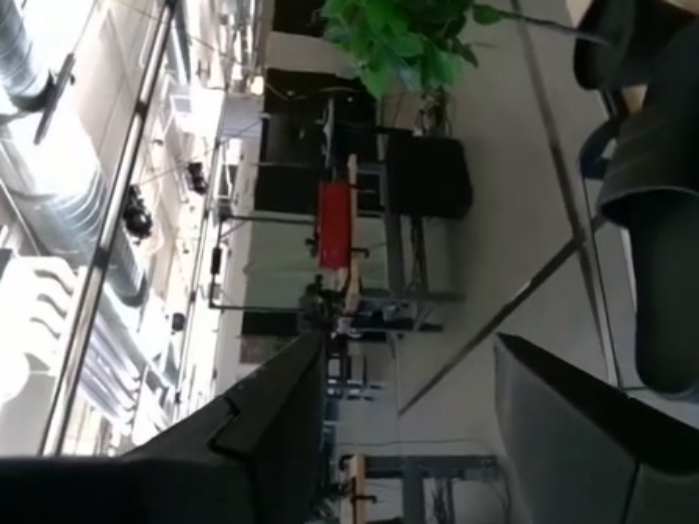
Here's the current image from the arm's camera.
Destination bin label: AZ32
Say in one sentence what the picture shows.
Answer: A sideways view of a workshop or lab-like room with work tables, a leafy plant, exposed ceiling ducts and dark gripper fingers at the edge.
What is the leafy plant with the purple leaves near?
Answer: Its leaves are green, not purple; it's near a dark boxy object.
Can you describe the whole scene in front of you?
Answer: The view is turned on its side and shows a large indoor workspace with a pale floor, work tables and shiny ducts along a bright ceiling. A red object stands out on a table in the middle, with a leafy plant nearby. Black footwear-like shapes are at one side, and two dark gripper fingers reach into view.
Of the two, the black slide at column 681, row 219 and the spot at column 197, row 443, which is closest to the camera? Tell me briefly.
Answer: The spot at column 197, row 443 is closer to the camera.
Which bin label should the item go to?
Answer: AZ32
